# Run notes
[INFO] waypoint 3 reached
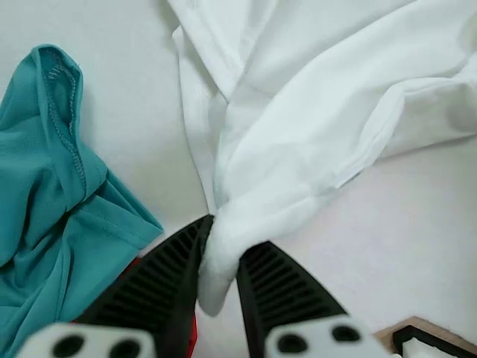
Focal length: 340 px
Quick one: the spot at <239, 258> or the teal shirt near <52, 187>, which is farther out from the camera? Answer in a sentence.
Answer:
Out of the teal shirt near <52, 187> and the spot at <239, 258>, the one further from the camera is the teal shirt near <52, 187>.
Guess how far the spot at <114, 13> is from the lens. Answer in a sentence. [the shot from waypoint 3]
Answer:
From where the picture was taken, the spot at <114, 13> is about 21.1 centimetres away.
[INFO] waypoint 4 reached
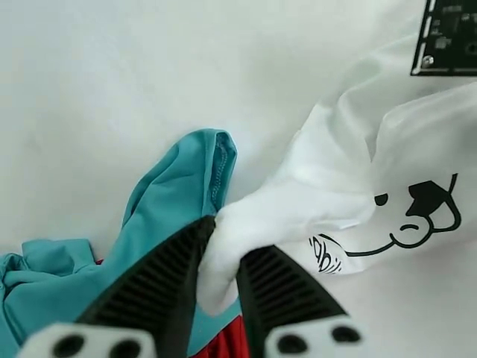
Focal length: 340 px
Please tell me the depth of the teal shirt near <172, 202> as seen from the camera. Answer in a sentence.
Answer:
The teal shirt near <172, 202> appears at a camera distance of 26.0 centimetres.
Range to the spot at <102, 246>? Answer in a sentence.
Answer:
The camera is separated from the spot at <102, 246> by 30.0 centimetres.
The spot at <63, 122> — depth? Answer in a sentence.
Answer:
Looking through the camera, the spot at <63, 122> is about 29.9 centimetres away.
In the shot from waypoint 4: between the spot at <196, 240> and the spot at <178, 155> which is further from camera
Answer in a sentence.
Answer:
Comparing how far the spot at <196, 240> and the spot at <178, 155> are from the camera, the farther is the spot at <178, 155>.
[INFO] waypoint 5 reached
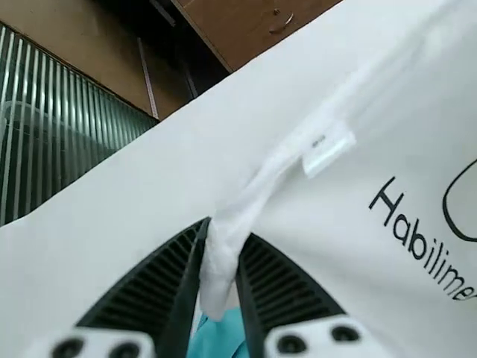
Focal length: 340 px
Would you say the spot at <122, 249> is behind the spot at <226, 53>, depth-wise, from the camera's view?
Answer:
no
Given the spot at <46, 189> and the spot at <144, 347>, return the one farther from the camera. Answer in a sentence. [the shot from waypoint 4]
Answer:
Of the spot at <46, 189> and the spot at <144, 347>, the one sitting further away is the spot at <46, 189>.
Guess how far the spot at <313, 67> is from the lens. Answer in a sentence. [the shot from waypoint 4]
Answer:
By my estimate, the spot at <313, 67> is 25.2 centimetres from the camera.
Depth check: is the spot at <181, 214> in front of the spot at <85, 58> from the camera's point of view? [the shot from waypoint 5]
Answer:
yes
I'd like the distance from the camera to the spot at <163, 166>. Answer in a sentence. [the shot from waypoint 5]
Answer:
The spot at <163, 166> is at a depth of 42.3 centimetres.
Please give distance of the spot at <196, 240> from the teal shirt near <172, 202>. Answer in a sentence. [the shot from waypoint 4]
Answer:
The distance of the spot at <196, 240> from the teal shirt near <172, 202> is about 15.0 centimetres.
